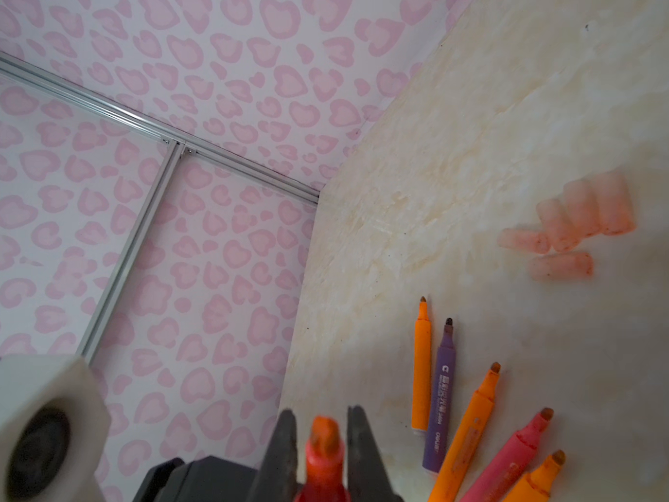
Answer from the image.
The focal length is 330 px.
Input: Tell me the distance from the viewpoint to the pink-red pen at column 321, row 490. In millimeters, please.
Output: 80 mm
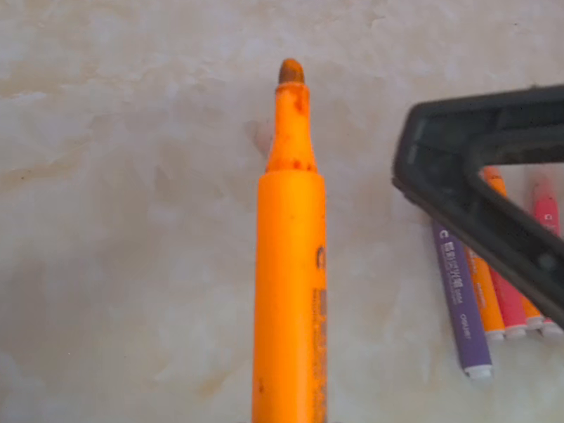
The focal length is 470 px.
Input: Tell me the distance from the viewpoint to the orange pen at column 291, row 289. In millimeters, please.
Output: 91 mm
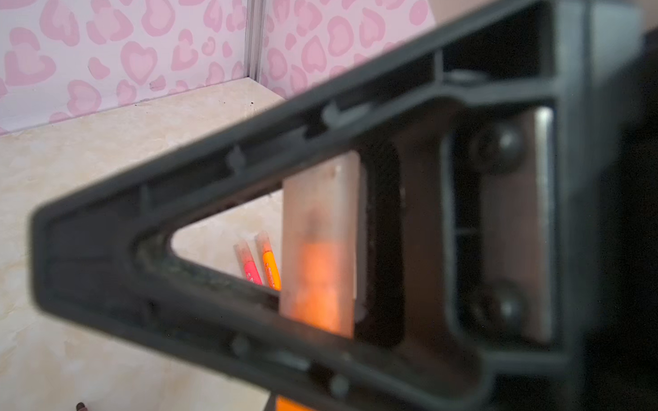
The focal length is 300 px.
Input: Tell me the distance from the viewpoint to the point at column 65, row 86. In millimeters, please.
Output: 504 mm
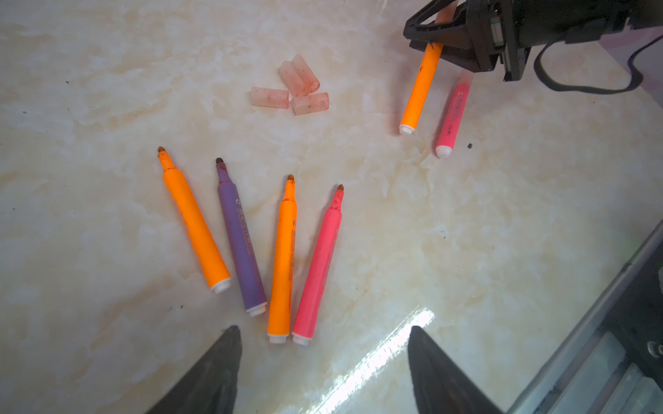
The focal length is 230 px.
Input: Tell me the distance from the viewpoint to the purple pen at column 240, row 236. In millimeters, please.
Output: 176 mm
